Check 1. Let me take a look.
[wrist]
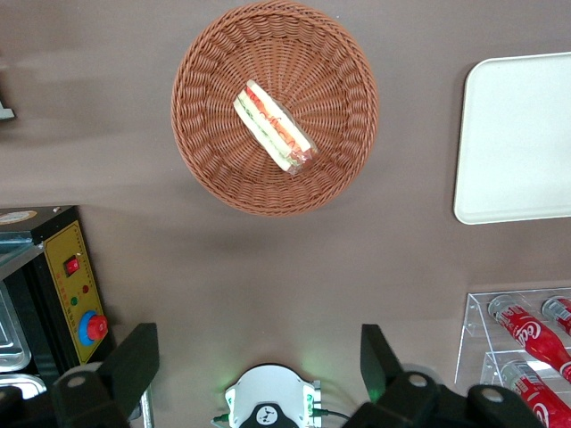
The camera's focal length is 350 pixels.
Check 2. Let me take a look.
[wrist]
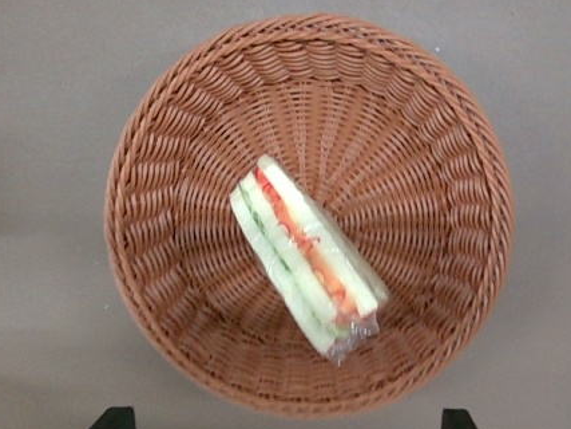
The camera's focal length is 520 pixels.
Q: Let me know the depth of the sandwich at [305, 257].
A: 0.335m from the camera.
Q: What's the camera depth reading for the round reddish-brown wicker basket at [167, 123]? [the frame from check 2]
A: Somewhere near 0.382m.
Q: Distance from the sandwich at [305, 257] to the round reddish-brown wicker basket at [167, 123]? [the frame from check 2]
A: Roughly 0.141m.
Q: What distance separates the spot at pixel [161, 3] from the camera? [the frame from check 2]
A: I'd estimate 0.409m.
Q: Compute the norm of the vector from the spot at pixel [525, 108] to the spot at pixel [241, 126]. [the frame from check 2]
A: 0.222m or so.
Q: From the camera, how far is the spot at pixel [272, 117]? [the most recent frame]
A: That's 0.402m.
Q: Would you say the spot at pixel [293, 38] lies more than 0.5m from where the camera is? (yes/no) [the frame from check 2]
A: no
